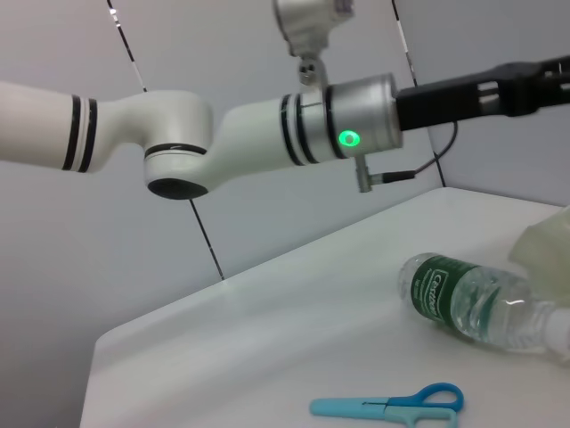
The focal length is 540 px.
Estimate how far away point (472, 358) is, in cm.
43.9
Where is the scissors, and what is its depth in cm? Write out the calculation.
Pixel: (394, 409)
Edge pixels: (310, 405), (462, 405)
Size in pixels = 462 - 310 = 152 px
True size: about 12.2 cm
Distance from the camera = focal length * true size / size in pixels = 540 * 12.2 / 152 = 43.3 cm
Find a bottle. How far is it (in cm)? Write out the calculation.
Pixel: (487, 303)
Edge pixels: (476, 340), (498, 269)
Size in pixels = sqrt((498 - 476)^2 + (340 - 269)^2) = 74 px
True size: about 5.9 cm
Distance from the camera = focal length * true size / size in pixels = 540 * 5.9 / 74 = 43.1 cm
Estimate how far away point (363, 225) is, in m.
0.863
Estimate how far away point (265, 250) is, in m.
0.862
